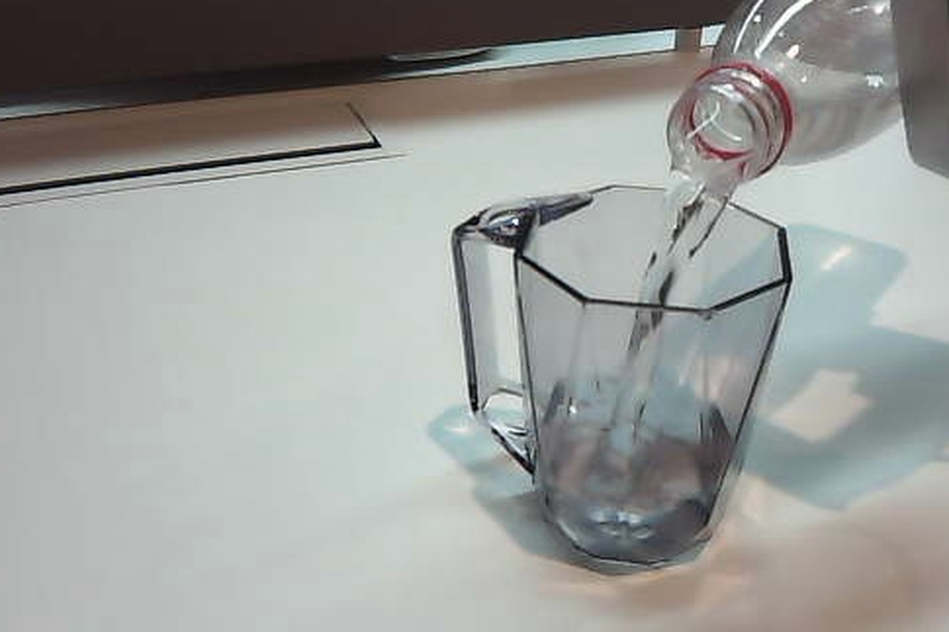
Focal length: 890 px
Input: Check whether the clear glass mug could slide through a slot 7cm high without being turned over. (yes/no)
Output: no
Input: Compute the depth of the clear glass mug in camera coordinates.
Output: The distance between the lens and the clear glass mug is 25.5cm.
